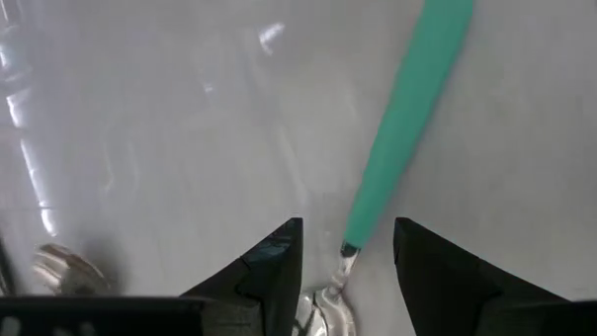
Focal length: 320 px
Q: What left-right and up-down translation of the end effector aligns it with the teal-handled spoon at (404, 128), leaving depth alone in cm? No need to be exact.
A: right: 3, up: 3
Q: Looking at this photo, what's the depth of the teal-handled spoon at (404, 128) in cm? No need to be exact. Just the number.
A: 14
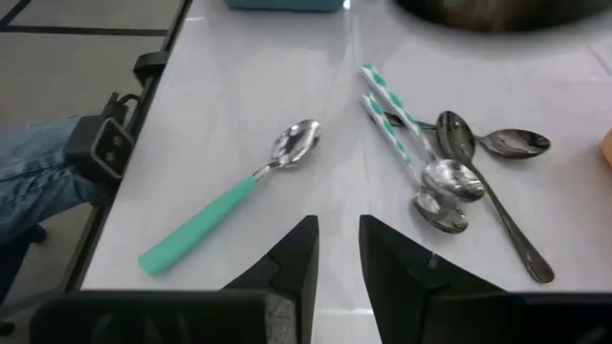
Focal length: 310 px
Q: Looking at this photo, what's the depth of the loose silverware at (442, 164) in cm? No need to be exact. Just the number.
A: 28
